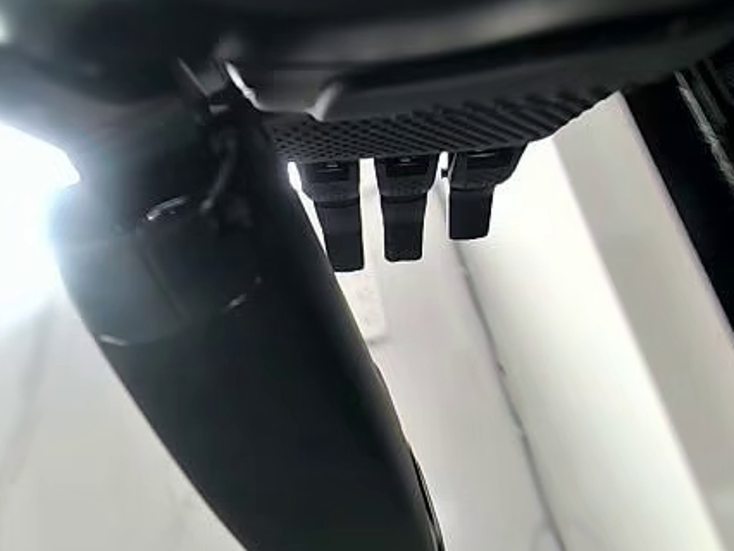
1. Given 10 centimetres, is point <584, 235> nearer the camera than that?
no
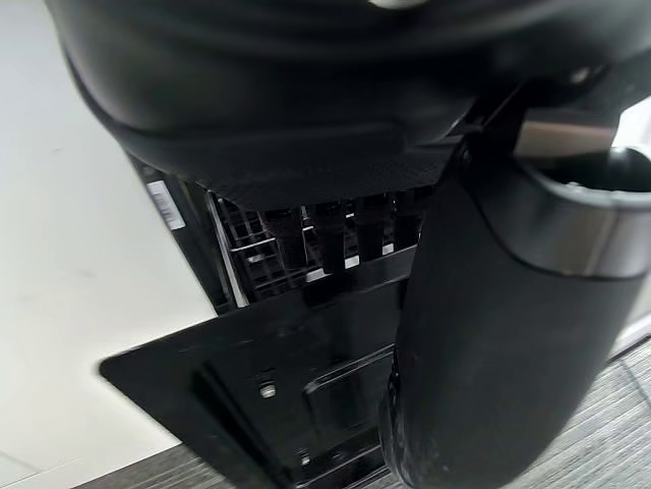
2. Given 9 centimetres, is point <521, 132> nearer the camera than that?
yes
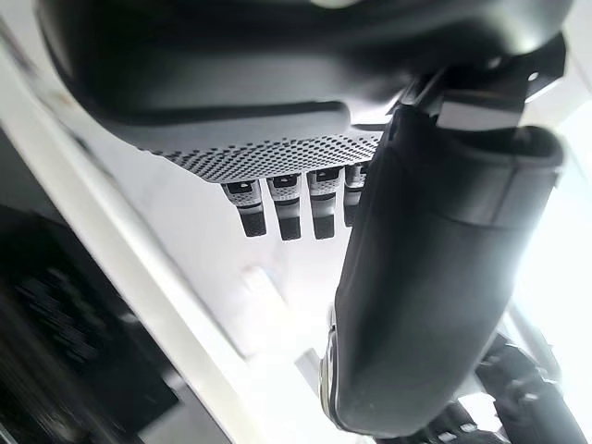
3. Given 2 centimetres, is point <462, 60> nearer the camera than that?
no
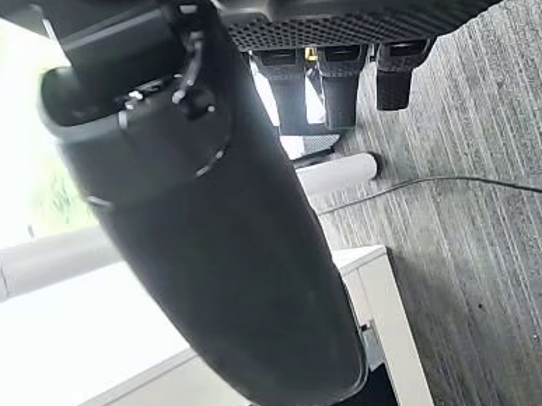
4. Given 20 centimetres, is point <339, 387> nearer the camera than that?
yes
